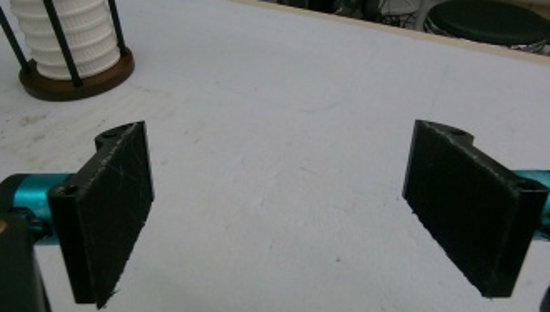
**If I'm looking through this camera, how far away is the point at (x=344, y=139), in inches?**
About 11.1 inches.

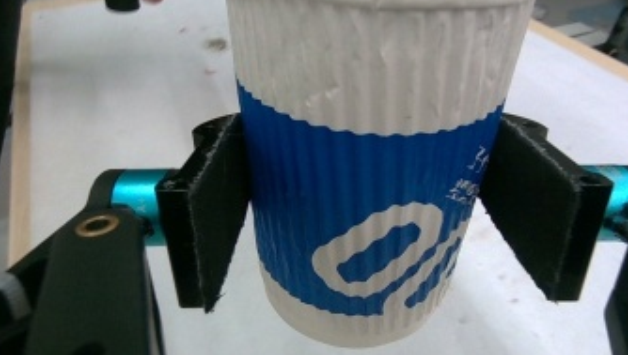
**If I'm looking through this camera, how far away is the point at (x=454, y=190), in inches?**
About 3.3 inches.

